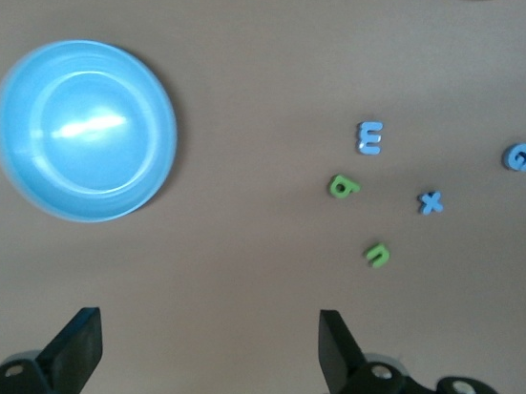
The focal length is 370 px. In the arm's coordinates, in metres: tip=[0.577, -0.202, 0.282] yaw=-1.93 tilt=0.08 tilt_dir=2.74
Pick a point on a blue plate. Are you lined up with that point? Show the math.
Blue plate: at (84, 129)
Where the gripper would land: (225, 203)
Gap right in the image ≈ -0.159 m
Gap up in the image ≈ 0.092 m
Image right, in the arm's axes = (cos(yaw), sin(yaw)) = (cos(-1.93), sin(-1.93)) = (-0.352, -0.936)
Image up, in the arm's axes = (-sin(yaw), cos(yaw)) = (0.936, -0.352)
Move = gap right · image right + gap up · image up = -0.159 · (-0.352, -0.936) + 0.092 · (0.936, -0.352) = (0.142, 0.116) m
Target = tip + move = (0.577, -0.202) + (0.142, 0.116) = (0.719, -0.086) m
Distance to move = √(0.142² + 0.116²) = 0.183 m
Lined up (within 0.02 m)? 0.183 ≥ 0.02, so no
